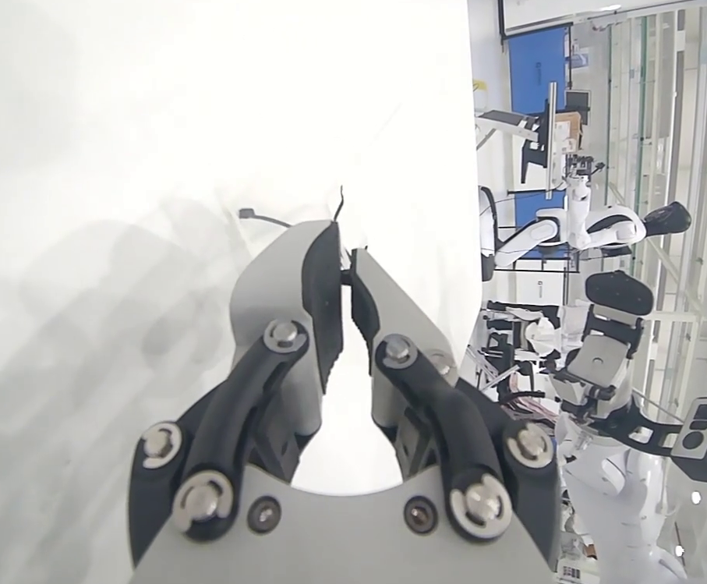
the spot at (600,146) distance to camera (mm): 4936
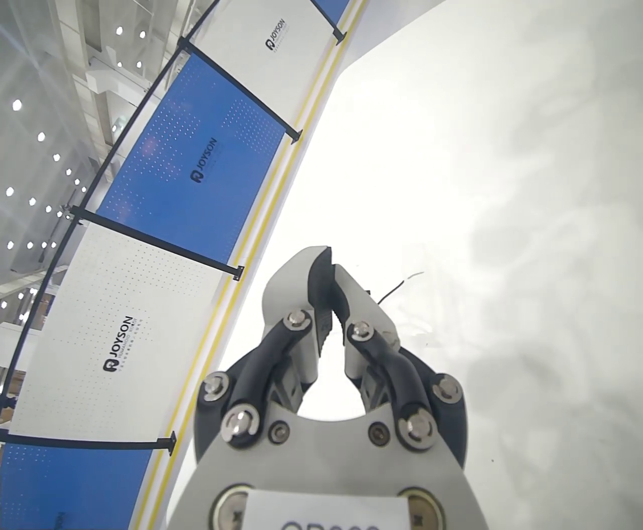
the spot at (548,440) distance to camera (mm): 124
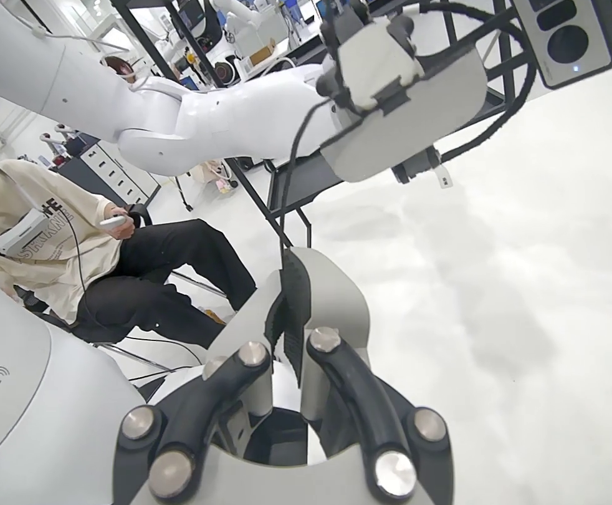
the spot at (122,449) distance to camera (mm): 60
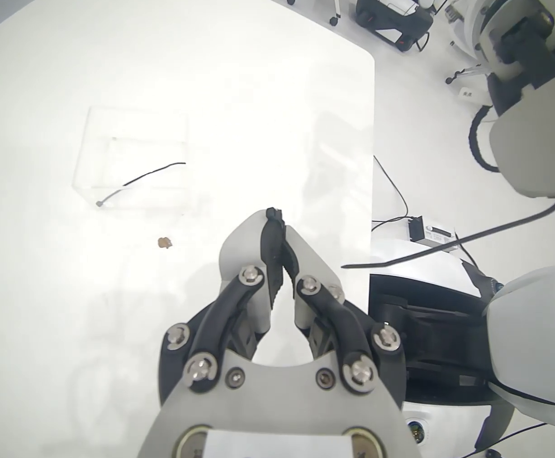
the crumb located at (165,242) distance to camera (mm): 219
